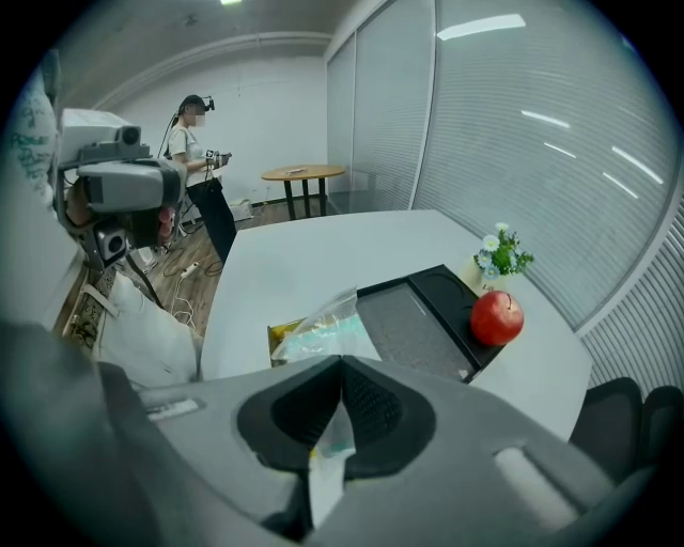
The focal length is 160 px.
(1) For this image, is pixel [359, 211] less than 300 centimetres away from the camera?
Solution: Yes.
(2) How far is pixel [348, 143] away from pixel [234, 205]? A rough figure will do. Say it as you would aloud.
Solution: Two hundred four centimetres.
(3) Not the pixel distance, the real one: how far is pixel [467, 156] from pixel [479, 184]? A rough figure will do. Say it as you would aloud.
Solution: Fifteen centimetres.
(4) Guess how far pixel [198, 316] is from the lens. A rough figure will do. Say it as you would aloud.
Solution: One hundred nine centimetres.
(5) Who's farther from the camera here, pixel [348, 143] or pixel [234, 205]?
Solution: Pixel [234, 205].
